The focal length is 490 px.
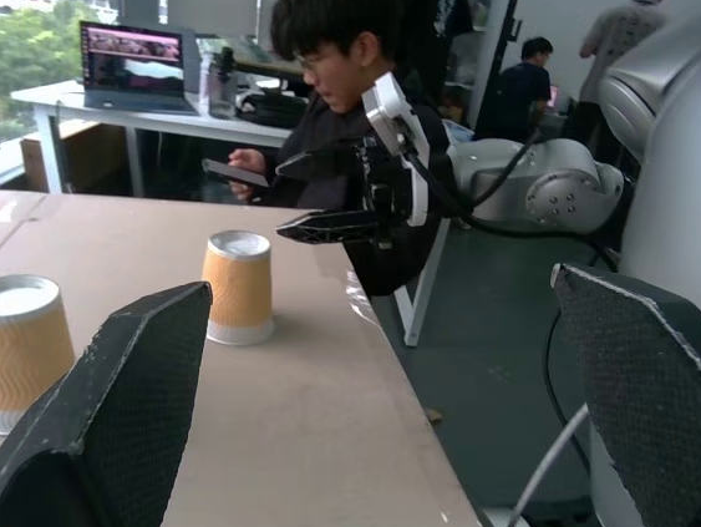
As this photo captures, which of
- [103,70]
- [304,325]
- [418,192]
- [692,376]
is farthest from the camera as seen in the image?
[103,70]

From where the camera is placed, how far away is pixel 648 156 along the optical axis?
0.965ft

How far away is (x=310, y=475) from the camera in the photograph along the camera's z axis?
1.054 ft

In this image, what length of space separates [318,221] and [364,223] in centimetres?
4.1

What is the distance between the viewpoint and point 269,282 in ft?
1.414

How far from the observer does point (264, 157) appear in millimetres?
1105

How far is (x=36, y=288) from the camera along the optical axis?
318mm

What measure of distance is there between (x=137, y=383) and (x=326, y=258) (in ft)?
1.805

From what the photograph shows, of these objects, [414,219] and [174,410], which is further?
[414,219]

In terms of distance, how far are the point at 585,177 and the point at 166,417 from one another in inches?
14.69

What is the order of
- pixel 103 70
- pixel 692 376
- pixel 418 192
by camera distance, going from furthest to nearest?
pixel 103 70 → pixel 418 192 → pixel 692 376

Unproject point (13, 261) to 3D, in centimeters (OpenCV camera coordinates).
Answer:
(-34.9, -0.3, 49.7)

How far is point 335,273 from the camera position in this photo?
0.582 metres

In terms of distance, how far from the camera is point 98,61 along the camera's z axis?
1396 mm

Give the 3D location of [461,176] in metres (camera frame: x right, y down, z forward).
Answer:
(0.089, -0.071, 0.403)

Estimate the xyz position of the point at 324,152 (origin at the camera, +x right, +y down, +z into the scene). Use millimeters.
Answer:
(-24, -99, 442)

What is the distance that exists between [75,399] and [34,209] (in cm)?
67.2

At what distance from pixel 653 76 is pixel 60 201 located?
26.46 inches

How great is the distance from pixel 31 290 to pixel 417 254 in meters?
0.623

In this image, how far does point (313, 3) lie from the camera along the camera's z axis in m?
0.824

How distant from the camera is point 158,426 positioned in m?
0.073

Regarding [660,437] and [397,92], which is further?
[397,92]

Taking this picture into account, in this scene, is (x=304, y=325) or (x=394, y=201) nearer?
(x=394, y=201)
